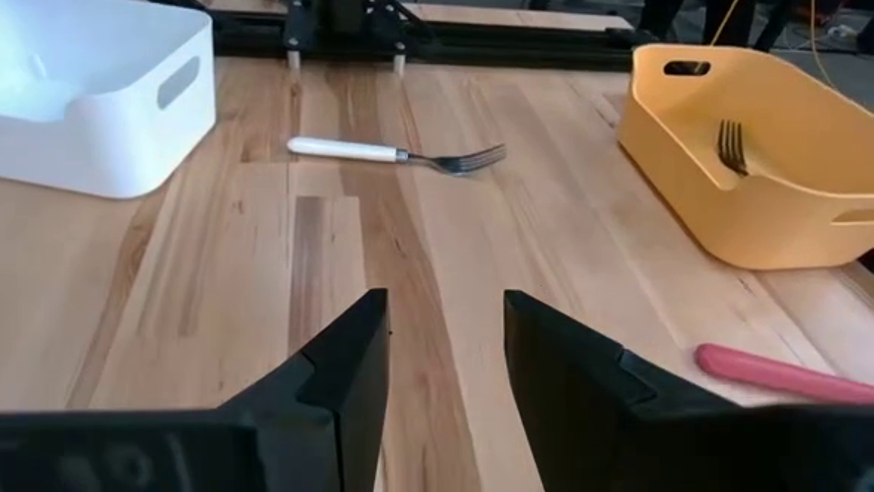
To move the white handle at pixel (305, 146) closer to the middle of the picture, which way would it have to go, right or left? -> right
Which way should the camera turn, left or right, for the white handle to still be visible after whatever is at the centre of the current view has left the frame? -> left
